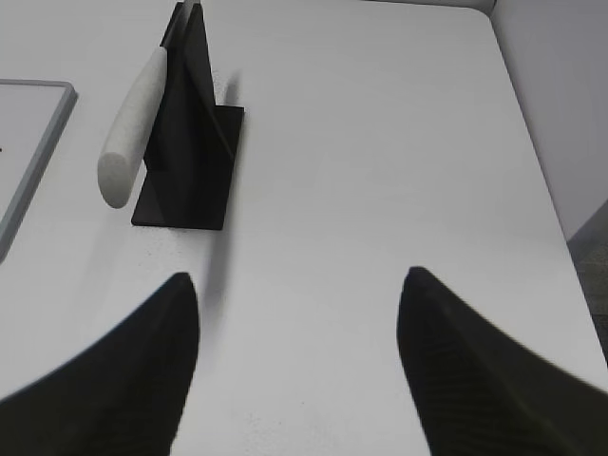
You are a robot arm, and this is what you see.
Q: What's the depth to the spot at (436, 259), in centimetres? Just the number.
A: 40.4
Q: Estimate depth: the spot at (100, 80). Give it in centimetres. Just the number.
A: 52.0
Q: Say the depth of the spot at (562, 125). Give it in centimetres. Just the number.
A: 45.2
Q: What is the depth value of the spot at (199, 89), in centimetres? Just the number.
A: 38.6
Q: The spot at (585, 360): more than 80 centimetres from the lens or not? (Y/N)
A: N.
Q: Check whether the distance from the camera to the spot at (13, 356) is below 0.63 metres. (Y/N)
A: Y.
